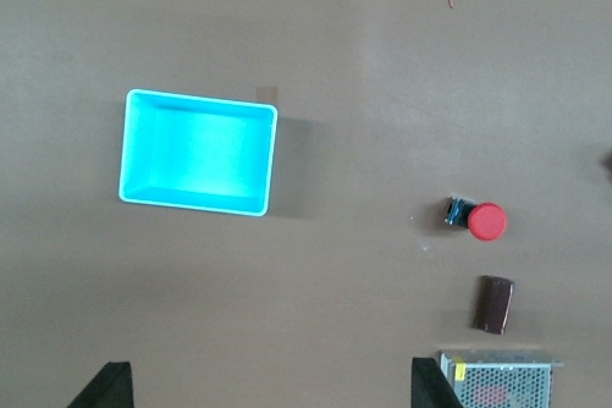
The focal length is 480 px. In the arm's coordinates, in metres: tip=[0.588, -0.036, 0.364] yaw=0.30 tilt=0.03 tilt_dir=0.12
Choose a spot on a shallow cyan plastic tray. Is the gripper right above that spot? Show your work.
Shallow cyan plastic tray: pixel (198, 153)
Going straight down, the gripper lands at: (285, 216)
Gap right in the image ≈ -0.095 m
Gap up in the image ≈ 0.072 m
Image right, in the arm's axes = (cos(yaw), sin(yaw)) = (cos(0.30), sin(0.30)) = (0.955, 0.296)
Image up, in the arm's axes = (-sin(yaw), cos(yaw)) = (-0.296, 0.955)
Move = gap right × image right + gap up × image up = -0.095 × (0.955, 0.296) + 0.072 × (-0.296, 0.955) = (-0.112, 0.041) m
Goal = tip + move = (0.588, -0.036) + (-0.112, 0.041) = (0.476, 0.005) m
Distance to move = √((-0.112)² + 0.041²) = 0.119 m
Lined up (within 0.02 m)? 0.119 ≥ 0.02, so no
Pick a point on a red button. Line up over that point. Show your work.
Red button: pixel (486, 218)
Going straight down, the gripper lands at: (285, 216)
Gap right in the image ≈ 0.202 m
Gap up in the image ≈ 0.004 m
Image right, in the arm's axes = (cos(yaw), sin(yaw)) = (cos(0.30), sin(0.30)) = (0.955, 0.296)
Image up, in the arm's axes = (-sin(yaw), cos(yaw)) = (-0.296, 0.955)
Move = gap right × image right + gap up × image up = 0.202 × (0.955, 0.296) + 0.004 × (-0.296, 0.955) = (0.192, 0.064) m
Goal = tip + move = (0.588, -0.036) + (0.192, 0.064) = (0.780, 0.028) m
Distance to move = √(0.192² + 0.064²) = 0.202 m
Lined up before moving (within 0.02 m)? 0.202 ≥ 0.02, so no
